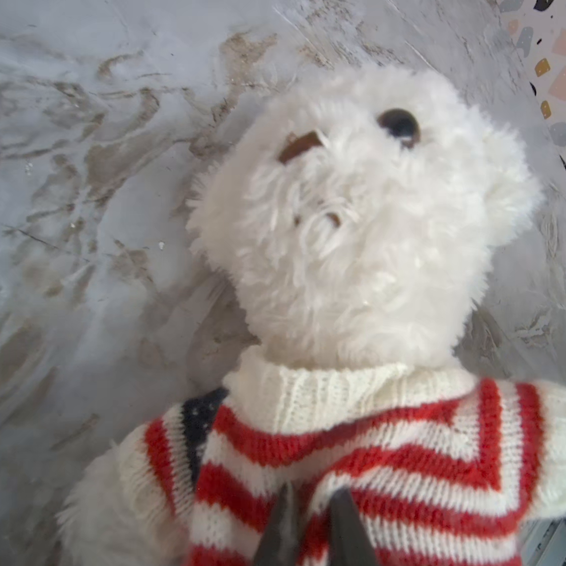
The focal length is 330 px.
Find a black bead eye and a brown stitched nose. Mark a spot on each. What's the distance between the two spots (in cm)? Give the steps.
Black bead eye: at (396, 120), depth ≈ 10.9 cm
Brown stitched nose: at (301, 143), depth ≈ 10.4 cm
Offset in the image plane ≈ 3.3 cm
Depth offset = 10.9 − 10.4 = 0.5 cm
Total distance = √(offset in the image plane² + depth offset²) = √(3.3² + 0.5²) = 3.3 cm
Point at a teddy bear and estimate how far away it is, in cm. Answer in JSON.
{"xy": [360, 205], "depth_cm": 10.1}
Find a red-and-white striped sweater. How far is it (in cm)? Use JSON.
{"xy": [453, 454], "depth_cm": 9.8}
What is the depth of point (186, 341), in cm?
16.2
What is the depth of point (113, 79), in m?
0.173
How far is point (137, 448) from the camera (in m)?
0.112
